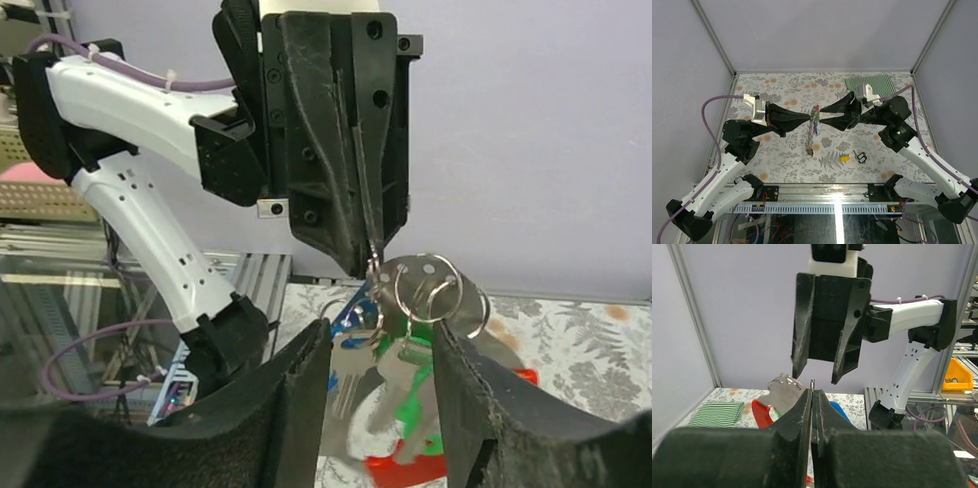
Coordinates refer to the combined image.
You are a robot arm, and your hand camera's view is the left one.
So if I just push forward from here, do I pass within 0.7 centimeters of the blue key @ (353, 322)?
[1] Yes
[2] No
2
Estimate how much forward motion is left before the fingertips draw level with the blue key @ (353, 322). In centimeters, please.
1.2 centimeters
